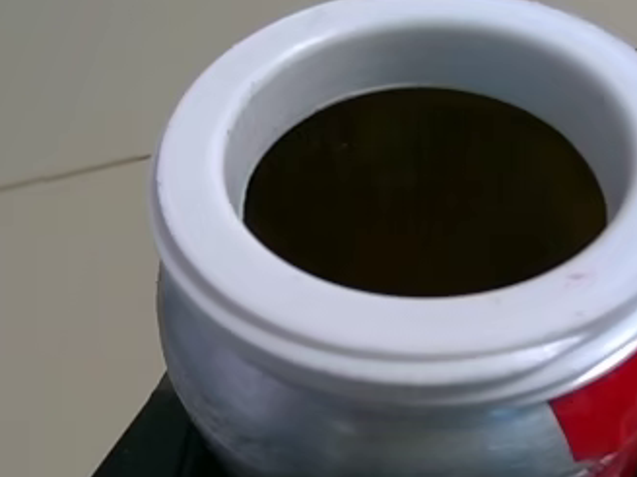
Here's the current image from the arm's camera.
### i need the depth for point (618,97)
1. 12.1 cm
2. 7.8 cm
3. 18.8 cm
2

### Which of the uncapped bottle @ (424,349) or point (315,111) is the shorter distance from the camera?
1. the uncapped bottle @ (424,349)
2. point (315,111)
1

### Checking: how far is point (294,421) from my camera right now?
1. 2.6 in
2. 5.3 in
1

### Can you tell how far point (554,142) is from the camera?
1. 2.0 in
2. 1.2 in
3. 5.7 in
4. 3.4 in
4

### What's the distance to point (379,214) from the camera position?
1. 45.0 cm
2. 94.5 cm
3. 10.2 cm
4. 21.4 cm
3

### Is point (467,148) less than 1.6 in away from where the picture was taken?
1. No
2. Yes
1

